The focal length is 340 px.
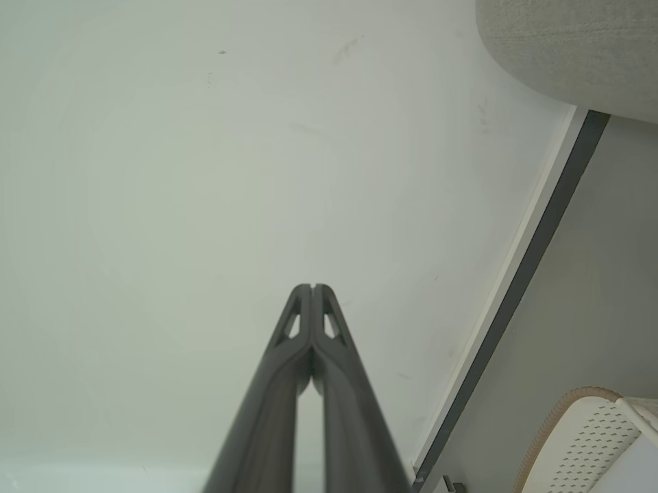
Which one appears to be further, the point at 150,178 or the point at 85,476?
the point at 85,476

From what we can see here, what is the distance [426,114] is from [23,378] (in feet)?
3.189

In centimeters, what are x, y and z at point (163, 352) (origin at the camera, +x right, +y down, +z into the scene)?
(-35.4, 22.7, 67.6)

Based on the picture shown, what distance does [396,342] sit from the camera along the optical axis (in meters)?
0.708

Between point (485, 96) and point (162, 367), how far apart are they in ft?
2.595

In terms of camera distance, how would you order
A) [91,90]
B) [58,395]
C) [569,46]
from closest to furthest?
[569,46]
[91,90]
[58,395]

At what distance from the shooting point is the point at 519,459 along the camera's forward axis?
24.90 inches

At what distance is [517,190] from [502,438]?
52.5cm

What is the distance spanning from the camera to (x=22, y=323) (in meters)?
0.611

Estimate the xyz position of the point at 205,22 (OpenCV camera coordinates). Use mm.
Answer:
(-161, -292, 442)

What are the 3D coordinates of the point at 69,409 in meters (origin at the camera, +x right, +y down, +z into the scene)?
(-0.621, 0.388, 0.724)

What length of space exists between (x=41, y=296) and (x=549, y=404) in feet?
3.179

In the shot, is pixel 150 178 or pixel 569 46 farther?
pixel 150 178

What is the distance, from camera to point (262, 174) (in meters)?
0.534

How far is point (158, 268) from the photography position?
0.588m

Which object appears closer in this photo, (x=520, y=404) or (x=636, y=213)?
(x=636, y=213)

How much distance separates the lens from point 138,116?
0.482m

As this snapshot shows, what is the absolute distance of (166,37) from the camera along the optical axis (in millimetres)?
444

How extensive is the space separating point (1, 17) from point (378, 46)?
19.55 inches

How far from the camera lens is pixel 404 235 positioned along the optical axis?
60.0 cm

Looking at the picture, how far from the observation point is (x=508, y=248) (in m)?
0.631

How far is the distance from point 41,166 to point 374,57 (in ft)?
1.717

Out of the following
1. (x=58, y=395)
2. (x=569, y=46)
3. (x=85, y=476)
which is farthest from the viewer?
(x=85, y=476)
